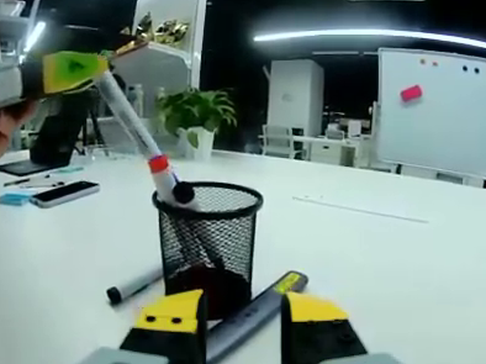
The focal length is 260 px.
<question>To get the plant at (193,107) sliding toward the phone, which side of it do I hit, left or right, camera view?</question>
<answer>right</answer>
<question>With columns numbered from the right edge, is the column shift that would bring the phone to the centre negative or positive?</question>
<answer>negative</answer>
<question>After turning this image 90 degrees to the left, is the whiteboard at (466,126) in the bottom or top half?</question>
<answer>top</answer>
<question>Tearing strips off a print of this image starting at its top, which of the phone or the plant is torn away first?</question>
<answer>the plant</answer>
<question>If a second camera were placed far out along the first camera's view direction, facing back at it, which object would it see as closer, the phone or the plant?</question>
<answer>the plant</answer>
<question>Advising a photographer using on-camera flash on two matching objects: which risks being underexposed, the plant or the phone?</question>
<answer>the plant</answer>
